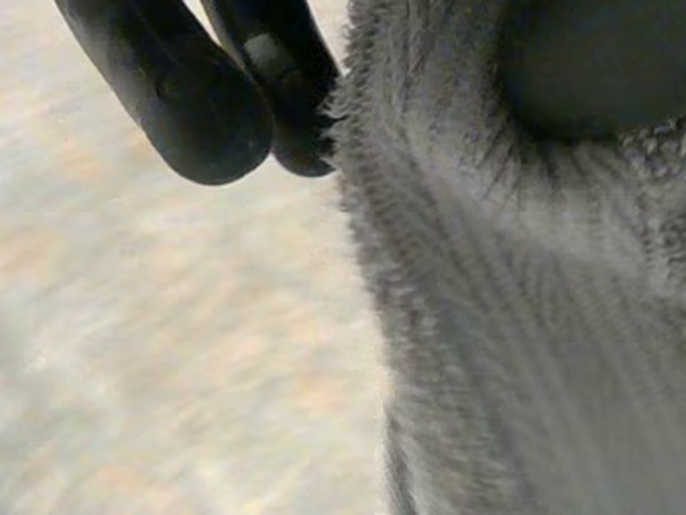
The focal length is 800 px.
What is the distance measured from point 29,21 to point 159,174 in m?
0.165

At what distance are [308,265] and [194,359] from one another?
123 mm

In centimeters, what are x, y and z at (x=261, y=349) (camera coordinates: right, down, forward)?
(-6.7, 7.7, 70.5)

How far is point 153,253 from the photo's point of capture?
2.288 feet

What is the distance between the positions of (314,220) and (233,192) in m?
0.073

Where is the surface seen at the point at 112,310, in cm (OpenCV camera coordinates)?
(-18.9, 4.2, 70.0)

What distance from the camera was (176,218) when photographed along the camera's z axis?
695mm

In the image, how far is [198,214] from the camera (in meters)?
0.696

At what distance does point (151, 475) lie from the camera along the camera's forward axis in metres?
0.712

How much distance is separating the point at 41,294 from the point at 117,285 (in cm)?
6.0

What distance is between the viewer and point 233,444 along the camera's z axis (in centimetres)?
71.1

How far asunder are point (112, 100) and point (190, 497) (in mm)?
341

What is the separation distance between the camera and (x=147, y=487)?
2.337 feet

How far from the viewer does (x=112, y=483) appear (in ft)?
2.335

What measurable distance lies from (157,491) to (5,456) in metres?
0.126

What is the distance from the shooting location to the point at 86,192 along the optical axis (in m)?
0.693

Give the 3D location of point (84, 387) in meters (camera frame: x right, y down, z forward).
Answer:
(-0.212, 0.106, 0.705)

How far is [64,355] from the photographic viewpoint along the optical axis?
27.66 inches
